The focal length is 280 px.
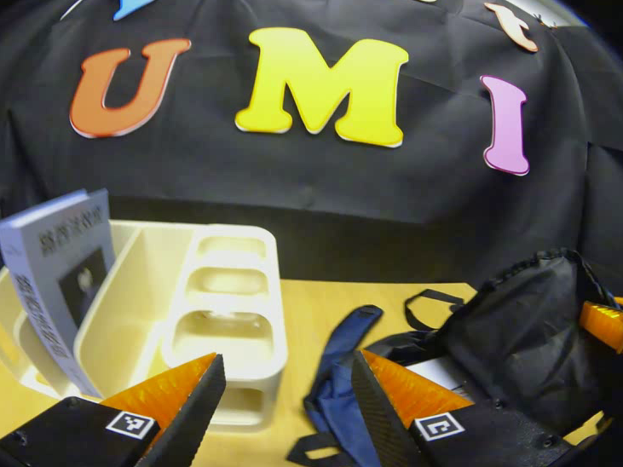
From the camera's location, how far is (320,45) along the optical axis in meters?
0.43

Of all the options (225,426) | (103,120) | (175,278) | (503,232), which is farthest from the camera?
(503,232)

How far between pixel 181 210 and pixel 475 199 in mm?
640

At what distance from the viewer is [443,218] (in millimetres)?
559

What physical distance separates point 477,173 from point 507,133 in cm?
14.5

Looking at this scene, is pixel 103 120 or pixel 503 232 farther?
pixel 503 232

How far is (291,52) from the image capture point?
42.9cm

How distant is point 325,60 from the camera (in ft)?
1.47

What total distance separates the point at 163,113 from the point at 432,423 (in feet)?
2.00

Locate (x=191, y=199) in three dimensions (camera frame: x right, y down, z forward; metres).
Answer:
(-0.231, -0.076, 0.482)

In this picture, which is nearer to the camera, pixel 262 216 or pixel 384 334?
pixel 384 334

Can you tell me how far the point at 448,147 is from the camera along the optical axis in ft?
1.62

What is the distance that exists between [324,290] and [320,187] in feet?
0.78

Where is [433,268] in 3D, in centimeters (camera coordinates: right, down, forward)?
(30.7, 9.4, 62.4)

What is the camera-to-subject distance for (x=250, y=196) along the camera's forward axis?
0.50 metres

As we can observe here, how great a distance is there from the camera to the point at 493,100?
17.44 inches

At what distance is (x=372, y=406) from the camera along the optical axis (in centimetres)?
9.4

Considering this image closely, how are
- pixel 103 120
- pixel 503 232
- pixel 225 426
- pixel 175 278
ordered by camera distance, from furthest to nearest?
pixel 503 232
pixel 103 120
pixel 175 278
pixel 225 426

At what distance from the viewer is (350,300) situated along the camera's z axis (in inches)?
20.74

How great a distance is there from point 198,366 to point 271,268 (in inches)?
6.73

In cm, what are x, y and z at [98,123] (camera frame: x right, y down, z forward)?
(-45.5, -28.5, 40.3)

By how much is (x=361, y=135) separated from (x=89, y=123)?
597mm

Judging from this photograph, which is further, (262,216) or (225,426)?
(262,216)
